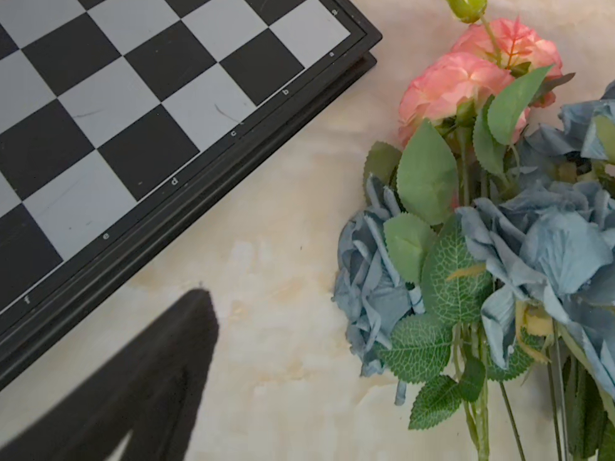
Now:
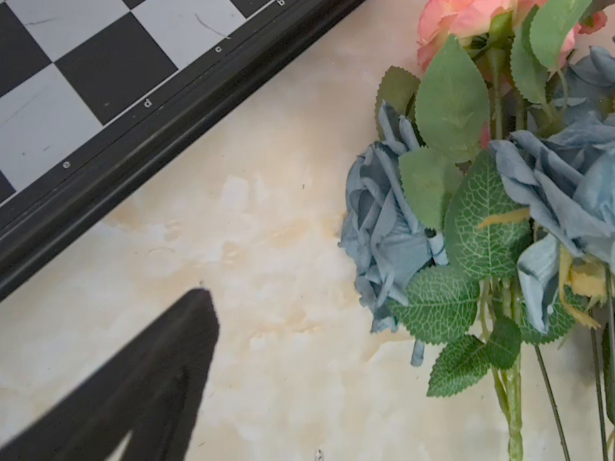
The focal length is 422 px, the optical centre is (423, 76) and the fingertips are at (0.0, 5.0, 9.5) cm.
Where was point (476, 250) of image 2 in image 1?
[448, 300]
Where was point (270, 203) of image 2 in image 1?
[272, 263]
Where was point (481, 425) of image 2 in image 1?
[456, 457]
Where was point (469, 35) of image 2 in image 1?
[440, 118]
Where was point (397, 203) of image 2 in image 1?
[383, 261]
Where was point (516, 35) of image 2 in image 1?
[477, 118]
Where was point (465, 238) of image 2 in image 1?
[438, 290]
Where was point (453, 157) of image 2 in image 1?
[428, 220]
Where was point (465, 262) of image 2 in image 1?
[439, 310]
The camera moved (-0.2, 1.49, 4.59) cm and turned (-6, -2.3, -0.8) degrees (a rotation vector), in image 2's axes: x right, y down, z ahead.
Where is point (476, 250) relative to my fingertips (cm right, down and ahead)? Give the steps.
Same point in image 1: (448, 300)
Lens distortion: small
With the camera's turn undone = (448, 300) rotated by (6, 2.3, 0.8) degrees = (461, 247)
Shift in x = 461 - 476 = -15 px
Pixels from centre = 461 - 423 = 38 px
Depth = (focal length * move right - pixels from centre * move ahead) / shift = (422 * (-0.2) - 38 * 4.59) / (-15) = (-84.4 - 174.42) / (-15) = -258.82 / (-15) = 17.3 cm
Right of the camera: about 2.2 cm
Down from the camera: about 6.7 cm
From the fingertips = (right, down, depth) - fingertips = (2.2, 6.7, 17.3) - (0.0, 5.0, 9.5) = (2.2, 1.7, 7.8) cm
Between the fingers? no
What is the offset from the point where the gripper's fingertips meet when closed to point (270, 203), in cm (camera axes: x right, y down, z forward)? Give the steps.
Same point in image 1: (272, 263)
Lens distortion: small
With the camera's turn undone = (272, 263) rotated by (6, 2.3, 0.8) degrees = (294, 208)
Shift in x = 294 - 270 = 24 px
Pixels from centre = 294 - 423 = -129 px
Depth = (focal length * move right - pixels from centre * move ahead) / shift = (422 * (-0.2) - (-129) * 4.59) / 24 = (-84.4 - (-592.11)) / 24 = 507.71 / 24 = 21.2 cm
Right of the camera: about -7.6 cm
Down from the camera: about 6.0 cm
From the fingertips = (right, down, depth) - fingertips = (-7.6, 6.0, 21.2) - (0.0, 5.0, 9.5) = (-7.6, 1.0, 11.7) cm
Between the fingers? no
